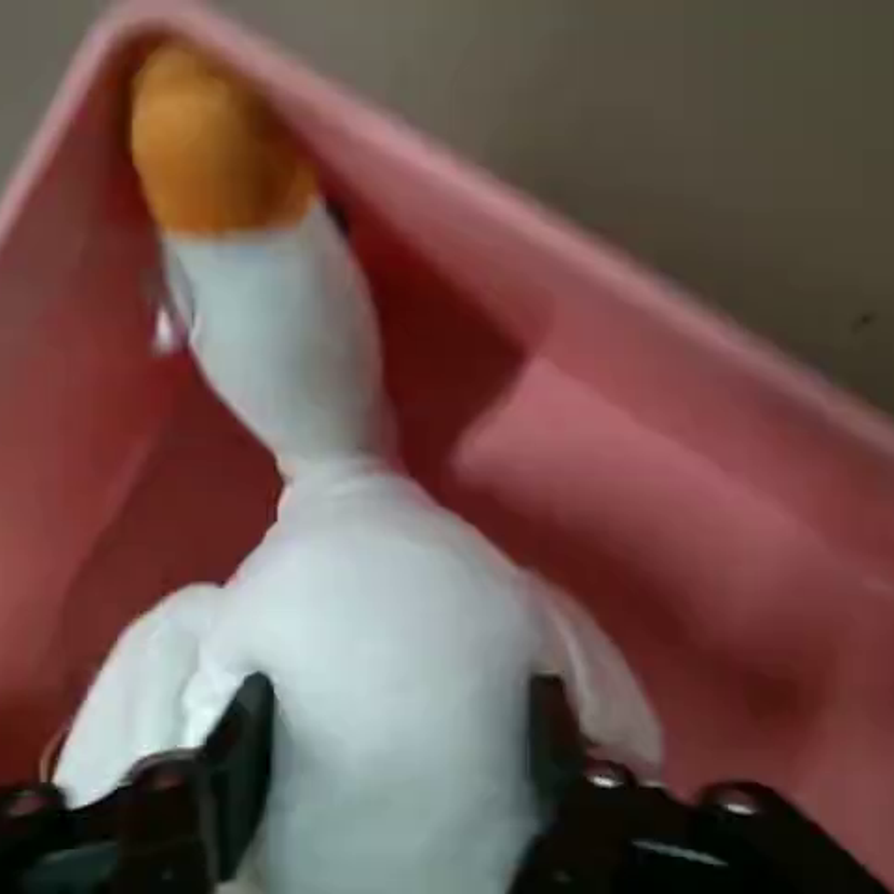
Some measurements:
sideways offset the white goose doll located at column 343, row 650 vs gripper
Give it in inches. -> Best guess: 0.4 inches left.
